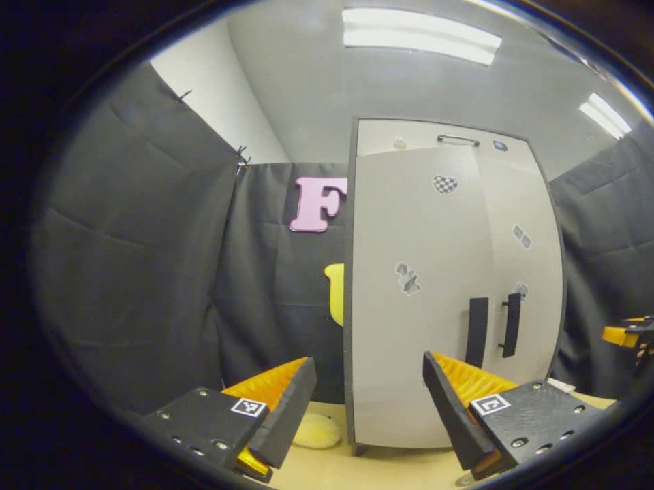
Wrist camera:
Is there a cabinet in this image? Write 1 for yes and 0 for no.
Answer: 1
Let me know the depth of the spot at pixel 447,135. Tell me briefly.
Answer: That's 42.2cm.
